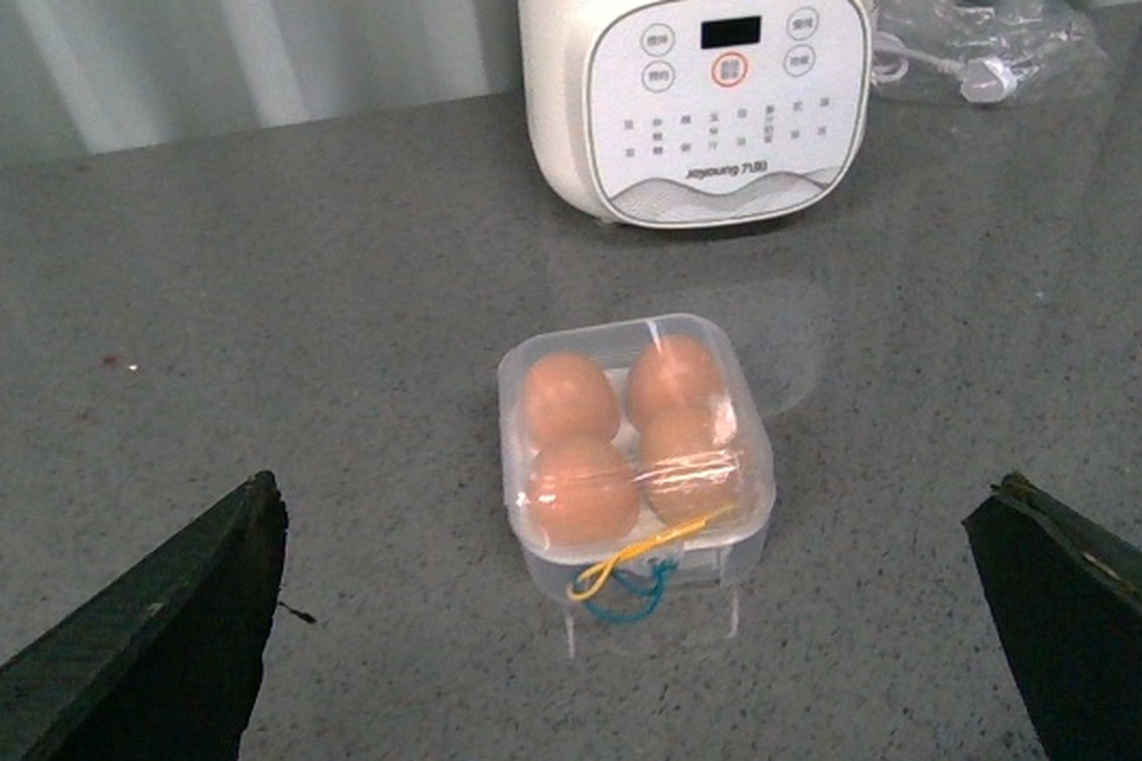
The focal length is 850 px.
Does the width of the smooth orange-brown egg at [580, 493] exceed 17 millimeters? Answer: yes
